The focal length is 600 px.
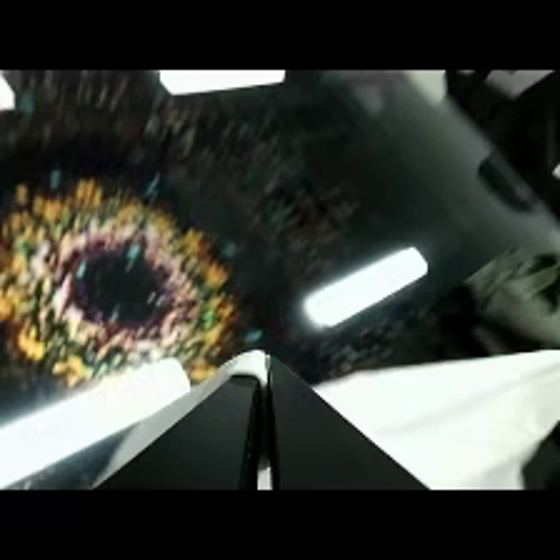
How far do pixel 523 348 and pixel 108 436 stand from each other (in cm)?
58.5

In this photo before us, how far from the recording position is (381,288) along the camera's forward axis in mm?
724

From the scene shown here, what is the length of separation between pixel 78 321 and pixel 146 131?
25.5cm

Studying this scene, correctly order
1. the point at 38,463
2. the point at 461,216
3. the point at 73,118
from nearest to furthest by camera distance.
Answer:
the point at 38,463, the point at 73,118, the point at 461,216

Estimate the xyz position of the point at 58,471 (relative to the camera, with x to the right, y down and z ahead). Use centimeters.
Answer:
(-14.9, 13.4, 44.1)

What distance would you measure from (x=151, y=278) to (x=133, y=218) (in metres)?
0.069

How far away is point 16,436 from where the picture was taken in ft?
1.439

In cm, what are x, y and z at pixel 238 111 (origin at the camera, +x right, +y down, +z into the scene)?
(-2.8, -22.6, 76.2)

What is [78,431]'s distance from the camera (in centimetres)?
46.2

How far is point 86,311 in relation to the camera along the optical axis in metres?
0.515

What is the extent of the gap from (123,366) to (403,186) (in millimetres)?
538

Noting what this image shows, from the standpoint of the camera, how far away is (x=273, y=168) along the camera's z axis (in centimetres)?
74.4

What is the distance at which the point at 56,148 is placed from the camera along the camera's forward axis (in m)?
0.585

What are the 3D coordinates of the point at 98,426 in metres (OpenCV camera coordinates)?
(-0.127, 0.108, 0.472)

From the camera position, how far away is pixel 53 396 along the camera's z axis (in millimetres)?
466

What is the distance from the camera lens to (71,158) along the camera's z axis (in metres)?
0.589

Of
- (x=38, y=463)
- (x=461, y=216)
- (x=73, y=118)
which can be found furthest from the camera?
(x=461, y=216)

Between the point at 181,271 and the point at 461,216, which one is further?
the point at 461,216

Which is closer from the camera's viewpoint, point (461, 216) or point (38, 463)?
point (38, 463)

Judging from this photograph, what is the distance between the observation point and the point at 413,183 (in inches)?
35.15

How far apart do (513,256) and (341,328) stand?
0.409 metres

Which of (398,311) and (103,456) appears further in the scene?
(398,311)

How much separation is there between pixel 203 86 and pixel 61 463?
0.494 meters
